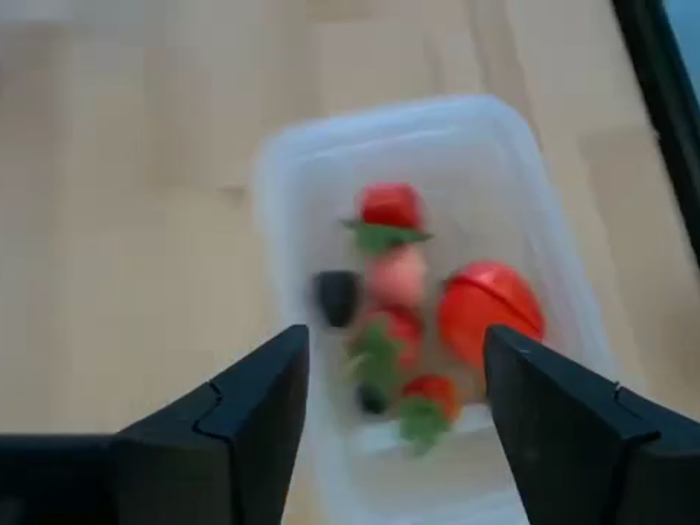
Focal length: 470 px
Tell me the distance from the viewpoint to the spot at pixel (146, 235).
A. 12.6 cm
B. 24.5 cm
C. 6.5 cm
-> B.
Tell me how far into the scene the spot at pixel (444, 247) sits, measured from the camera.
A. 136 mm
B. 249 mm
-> B.
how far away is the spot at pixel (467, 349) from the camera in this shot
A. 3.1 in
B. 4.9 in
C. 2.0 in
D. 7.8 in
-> D.
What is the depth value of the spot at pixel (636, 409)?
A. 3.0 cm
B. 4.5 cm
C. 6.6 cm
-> C.
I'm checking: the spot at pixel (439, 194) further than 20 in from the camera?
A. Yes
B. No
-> B.
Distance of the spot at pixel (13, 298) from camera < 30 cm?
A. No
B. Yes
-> B.
